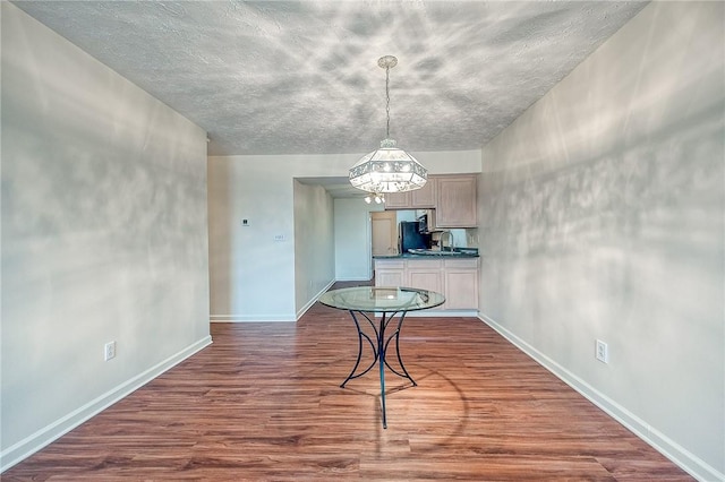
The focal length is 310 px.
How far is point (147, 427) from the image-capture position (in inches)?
74.5

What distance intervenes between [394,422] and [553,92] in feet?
8.98

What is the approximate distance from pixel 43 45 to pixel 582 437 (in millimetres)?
3737

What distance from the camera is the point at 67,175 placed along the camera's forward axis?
1880 millimetres

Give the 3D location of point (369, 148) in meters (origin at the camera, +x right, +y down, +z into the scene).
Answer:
(0.10, -1.21, 4.07)

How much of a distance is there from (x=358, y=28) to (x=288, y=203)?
286 cm

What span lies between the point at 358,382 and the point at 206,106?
270cm

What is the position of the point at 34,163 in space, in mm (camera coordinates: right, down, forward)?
(-1786, -423, 1692)

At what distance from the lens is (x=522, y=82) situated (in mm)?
2396

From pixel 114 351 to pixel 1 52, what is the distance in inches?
72.5

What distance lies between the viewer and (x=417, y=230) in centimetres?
662

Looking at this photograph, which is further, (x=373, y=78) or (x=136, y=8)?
(x=373, y=78)

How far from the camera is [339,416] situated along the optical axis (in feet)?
6.46

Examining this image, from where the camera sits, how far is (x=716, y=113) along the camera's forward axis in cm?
132

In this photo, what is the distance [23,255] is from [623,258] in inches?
131

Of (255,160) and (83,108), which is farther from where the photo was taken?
(255,160)

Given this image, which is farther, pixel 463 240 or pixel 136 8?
pixel 463 240

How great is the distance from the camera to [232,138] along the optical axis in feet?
11.9

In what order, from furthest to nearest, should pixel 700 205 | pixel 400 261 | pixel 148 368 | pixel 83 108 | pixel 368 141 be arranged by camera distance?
pixel 400 261
pixel 368 141
pixel 148 368
pixel 83 108
pixel 700 205

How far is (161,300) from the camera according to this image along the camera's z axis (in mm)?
2682

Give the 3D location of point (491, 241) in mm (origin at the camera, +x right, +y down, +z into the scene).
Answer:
(1668, 7, 4031)

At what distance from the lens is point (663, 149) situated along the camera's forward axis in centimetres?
157

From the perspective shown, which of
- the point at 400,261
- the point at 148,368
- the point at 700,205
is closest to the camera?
the point at 700,205
